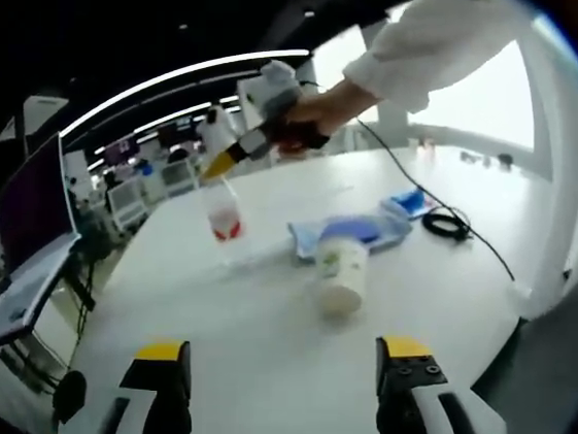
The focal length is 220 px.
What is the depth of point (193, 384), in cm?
20.0
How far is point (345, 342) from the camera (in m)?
0.217
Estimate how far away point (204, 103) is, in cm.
425.0
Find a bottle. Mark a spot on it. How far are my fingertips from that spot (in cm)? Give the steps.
Where the fingertips would meet: at (272, 333), depth ≈ 12.4 cm
Bottle: at (219, 198), depth ≈ 31.0 cm
Forward = object depth - fingertip depth = 31.0 - 12.4 = 18.6 cm
Right of the fingertips ≈ -8.2 cm
Down from the fingertips ≈ -12.5 cm
Straight-line distance = √(forward² + right² + down²) = √(18.6² + (-8.2)² + (-12.5)²) = 23.9 cm
